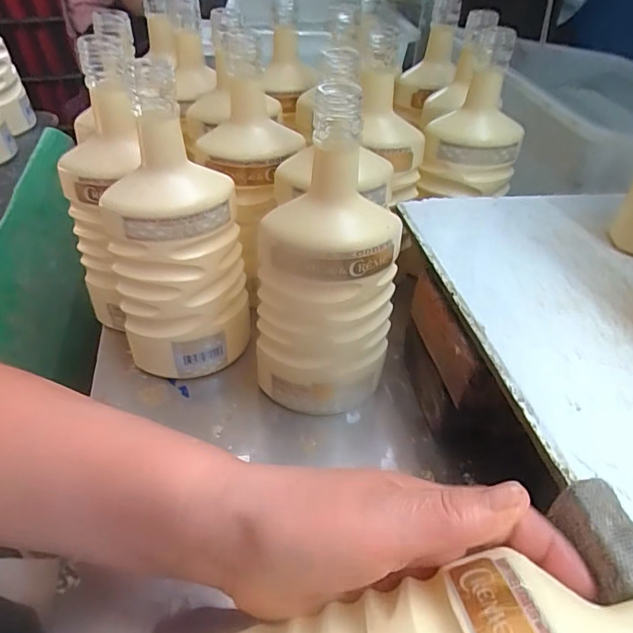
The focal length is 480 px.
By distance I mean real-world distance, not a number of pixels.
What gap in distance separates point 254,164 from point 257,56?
8.2cm

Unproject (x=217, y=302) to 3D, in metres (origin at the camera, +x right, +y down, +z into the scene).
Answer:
(-0.083, -0.012, 0.402)

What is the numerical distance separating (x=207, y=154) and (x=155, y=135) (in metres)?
0.10

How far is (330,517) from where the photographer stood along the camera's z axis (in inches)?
6.81

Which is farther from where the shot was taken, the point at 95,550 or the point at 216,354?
the point at 216,354

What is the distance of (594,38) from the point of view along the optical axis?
1015 millimetres

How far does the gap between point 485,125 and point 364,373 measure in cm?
26.9

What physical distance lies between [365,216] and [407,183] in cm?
17.5

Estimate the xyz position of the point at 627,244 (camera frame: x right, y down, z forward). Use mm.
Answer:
(262, -61, 405)

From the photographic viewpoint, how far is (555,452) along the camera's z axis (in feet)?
0.84

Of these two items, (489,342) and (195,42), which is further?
(195,42)

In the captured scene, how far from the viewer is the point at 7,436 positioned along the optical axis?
0.24 m

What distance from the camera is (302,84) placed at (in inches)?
21.06

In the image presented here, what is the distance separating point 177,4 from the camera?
0.47 m

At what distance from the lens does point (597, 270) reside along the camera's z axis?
1.264ft

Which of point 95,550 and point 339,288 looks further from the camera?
point 339,288

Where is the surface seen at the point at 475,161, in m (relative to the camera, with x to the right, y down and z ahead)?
(0.154, -0.150, 0.465)

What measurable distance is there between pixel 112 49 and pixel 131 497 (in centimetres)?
30.4

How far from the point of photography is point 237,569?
0.19 meters

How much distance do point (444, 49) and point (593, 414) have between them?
44.7 centimetres

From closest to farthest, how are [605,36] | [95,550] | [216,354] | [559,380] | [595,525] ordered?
[595,525], [95,550], [559,380], [216,354], [605,36]

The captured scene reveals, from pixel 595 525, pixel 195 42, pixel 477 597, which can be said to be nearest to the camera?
pixel 477 597

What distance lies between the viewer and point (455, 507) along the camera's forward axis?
173mm
